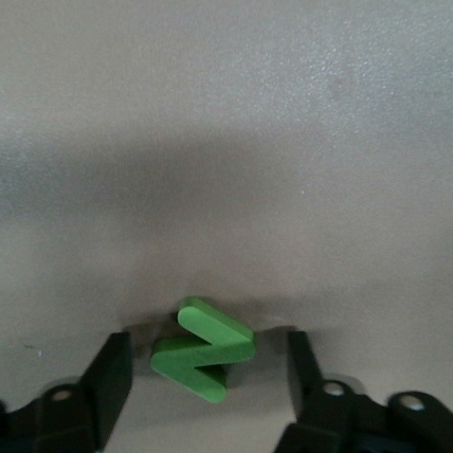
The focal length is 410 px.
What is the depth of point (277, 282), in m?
0.152
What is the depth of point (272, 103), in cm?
14.1
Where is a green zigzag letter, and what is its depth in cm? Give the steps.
Location: (192, 360)
Opposite edges: (183, 385), (225, 315)
Span in pixels = √((225 - 183)² + (385 - 315)²) = 82 px
Physical span ≈ 3.0 cm
Distance = focal length × physical span / span in pixels = 410 × 3.0 / 82 = 15.0 cm
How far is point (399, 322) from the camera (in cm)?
15.5
